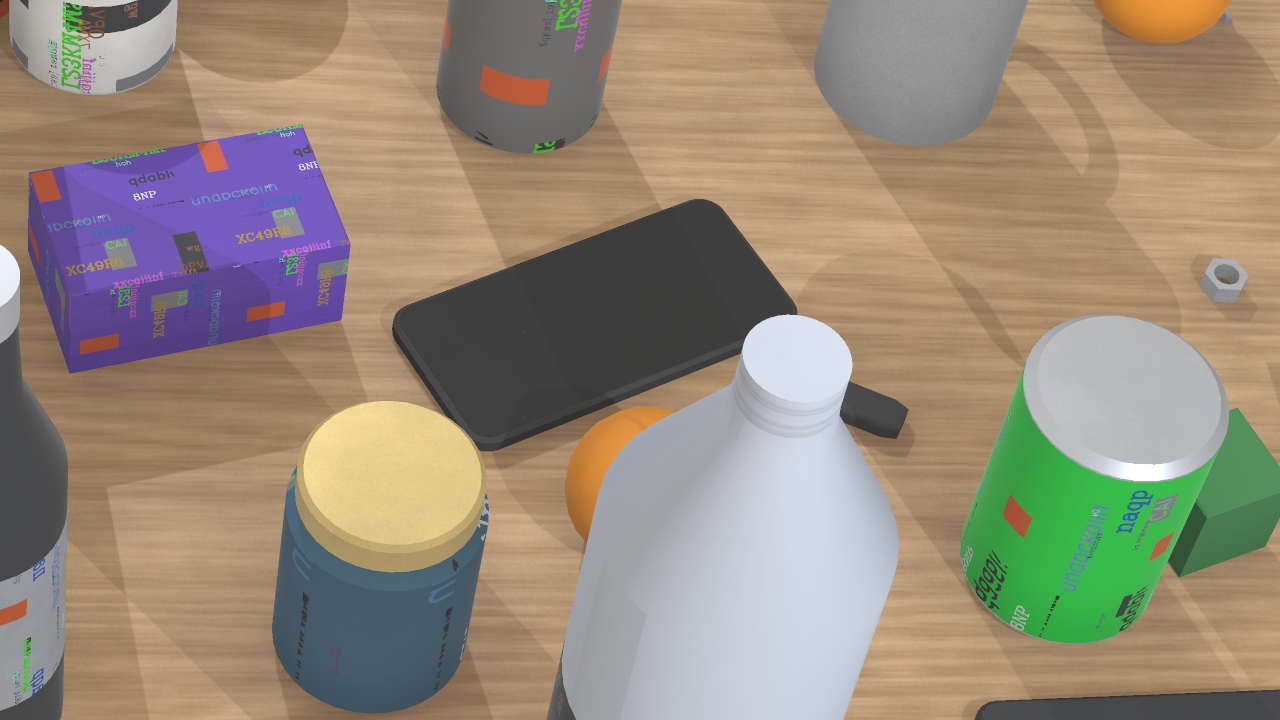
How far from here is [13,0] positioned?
1321 mm

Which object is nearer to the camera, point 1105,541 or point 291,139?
point 1105,541

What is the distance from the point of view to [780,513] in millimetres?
920

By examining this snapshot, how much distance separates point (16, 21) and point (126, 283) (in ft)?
0.519

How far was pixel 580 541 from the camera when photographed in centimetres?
124.0

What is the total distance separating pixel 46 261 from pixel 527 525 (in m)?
0.204

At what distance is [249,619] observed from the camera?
1198 mm

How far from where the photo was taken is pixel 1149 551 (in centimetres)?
119.9

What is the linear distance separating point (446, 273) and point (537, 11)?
0.357ft

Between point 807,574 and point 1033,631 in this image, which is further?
point 1033,631

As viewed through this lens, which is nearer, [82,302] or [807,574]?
[807,574]

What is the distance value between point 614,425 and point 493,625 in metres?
0.084

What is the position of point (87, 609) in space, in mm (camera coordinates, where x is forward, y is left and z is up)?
(1191, 195, -88)

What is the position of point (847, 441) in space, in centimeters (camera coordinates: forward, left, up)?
(93.1, -5.7, -2.3)

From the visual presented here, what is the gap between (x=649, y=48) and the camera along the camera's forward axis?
1.402 m

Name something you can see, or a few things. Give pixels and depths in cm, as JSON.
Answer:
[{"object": "phone", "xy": [589, 323], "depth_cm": 129.4}, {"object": "bottle", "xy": [735, 552], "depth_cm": 92.5}]

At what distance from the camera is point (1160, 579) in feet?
4.160

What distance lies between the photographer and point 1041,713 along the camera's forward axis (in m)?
1.212
